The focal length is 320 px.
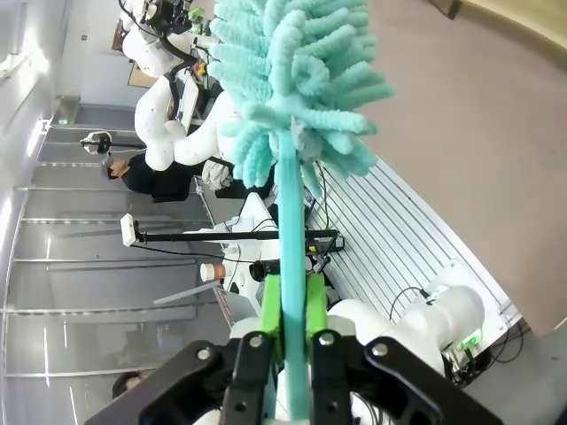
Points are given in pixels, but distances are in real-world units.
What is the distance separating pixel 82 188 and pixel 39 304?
1.82 meters

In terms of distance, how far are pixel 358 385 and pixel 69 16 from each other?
6632 millimetres

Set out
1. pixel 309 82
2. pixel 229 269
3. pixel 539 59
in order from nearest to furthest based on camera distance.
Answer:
pixel 309 82
pixel 539 59
pixel 229 269

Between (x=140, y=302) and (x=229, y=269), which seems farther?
(x=140, y=302)

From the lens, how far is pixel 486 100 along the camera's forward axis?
1.713 feet

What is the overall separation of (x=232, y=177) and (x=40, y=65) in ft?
11.78

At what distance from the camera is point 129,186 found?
2.84 m

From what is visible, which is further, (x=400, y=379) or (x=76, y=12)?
(x=76, y=12)

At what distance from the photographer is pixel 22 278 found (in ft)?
7.71

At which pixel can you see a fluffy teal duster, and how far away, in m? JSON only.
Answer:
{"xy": [292, 80], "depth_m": 0.115}

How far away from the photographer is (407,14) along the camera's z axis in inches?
26.02

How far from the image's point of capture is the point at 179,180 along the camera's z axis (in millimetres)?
2873

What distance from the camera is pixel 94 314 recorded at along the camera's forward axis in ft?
8.67

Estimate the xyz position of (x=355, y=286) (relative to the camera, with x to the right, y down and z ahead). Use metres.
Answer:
(0.240, 0.224, 1.030)

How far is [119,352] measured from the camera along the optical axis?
2.55 metres

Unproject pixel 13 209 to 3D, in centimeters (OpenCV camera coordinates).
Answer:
(-308.1, -11.0, 272.0)

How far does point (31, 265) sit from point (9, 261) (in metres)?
0.26

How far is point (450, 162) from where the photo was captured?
1.995 ft
